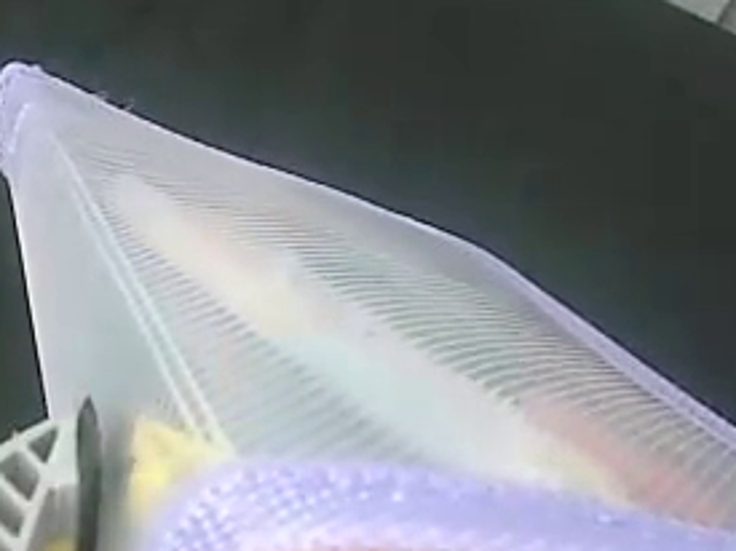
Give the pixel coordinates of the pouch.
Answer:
[477, 367]

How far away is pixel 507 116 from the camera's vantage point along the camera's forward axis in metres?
0.372

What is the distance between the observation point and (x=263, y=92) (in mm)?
353

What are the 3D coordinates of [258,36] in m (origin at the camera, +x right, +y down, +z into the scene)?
(-0.032, -0.071, 0.357)

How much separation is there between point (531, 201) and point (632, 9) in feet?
0.251

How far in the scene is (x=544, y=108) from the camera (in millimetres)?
376

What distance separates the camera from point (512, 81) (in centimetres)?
37.6

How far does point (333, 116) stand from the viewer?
357mm

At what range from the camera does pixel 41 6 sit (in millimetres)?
341

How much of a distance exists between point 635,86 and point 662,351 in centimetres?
8.3

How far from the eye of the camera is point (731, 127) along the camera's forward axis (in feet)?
1.285

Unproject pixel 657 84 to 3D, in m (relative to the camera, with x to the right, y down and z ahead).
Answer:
(0.089, -0.060, 0.389)

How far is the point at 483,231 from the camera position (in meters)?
0.361
